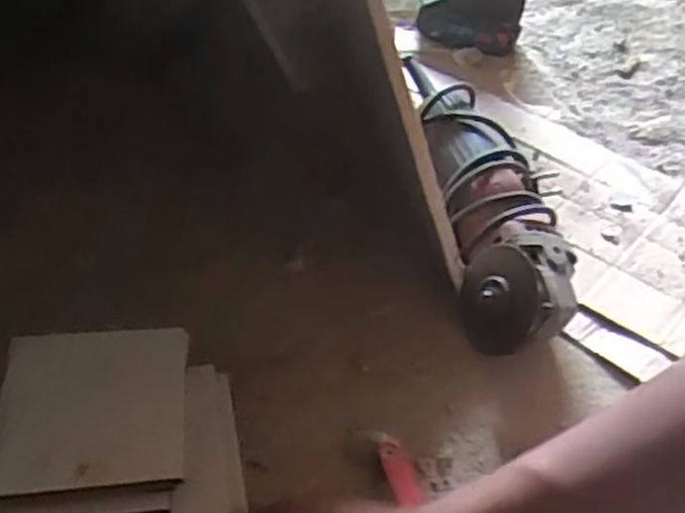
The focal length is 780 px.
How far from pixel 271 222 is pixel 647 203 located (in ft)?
1.141

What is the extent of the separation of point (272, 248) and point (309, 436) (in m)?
0.285

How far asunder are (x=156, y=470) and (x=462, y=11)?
0.681 metres

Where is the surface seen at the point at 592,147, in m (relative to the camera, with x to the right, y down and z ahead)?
(0.247, -0.108, 0.774)

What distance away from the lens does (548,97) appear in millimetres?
861

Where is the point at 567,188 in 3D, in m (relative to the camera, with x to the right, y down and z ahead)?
(0.203, -0.061, 0.707)

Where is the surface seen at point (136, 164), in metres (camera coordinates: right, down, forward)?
(-0.218, -0.096, 0.814)

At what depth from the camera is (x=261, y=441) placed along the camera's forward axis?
1.629 feet

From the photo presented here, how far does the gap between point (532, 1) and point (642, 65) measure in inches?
7.68

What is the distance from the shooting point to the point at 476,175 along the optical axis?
0.599 m

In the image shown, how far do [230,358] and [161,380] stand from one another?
0.104 m

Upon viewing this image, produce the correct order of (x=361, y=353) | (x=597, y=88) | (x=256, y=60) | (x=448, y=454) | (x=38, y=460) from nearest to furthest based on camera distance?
(x=38, y=460)
(x=448, y=454)
(x=361, y=353)
(x=256, y=60)
(x=597, y=88)

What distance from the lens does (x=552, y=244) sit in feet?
1.837

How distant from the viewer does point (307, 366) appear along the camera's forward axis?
1.802ft

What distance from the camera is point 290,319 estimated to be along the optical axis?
1.900 feet

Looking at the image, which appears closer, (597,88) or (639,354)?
(639,354)

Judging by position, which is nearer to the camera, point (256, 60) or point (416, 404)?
point (416, 404)

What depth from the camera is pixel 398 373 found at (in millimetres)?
548

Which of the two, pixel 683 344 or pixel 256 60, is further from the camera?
pixel 256 60

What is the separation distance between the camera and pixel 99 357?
1.465 feet

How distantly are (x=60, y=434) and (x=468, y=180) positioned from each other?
347mm

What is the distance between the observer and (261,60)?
746 mm

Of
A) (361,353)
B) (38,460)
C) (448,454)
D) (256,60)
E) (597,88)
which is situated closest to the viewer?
(38,460)
